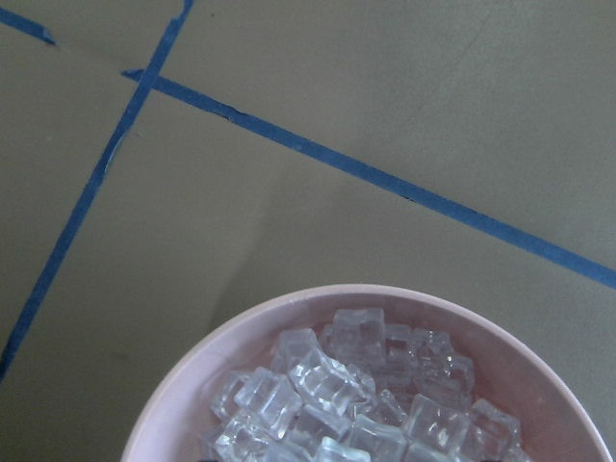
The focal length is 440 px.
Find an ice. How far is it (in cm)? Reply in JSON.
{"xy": [268, 395], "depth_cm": 21.5}
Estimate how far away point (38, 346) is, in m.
0.290
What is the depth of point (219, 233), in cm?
28.9
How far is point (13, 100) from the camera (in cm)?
30.9
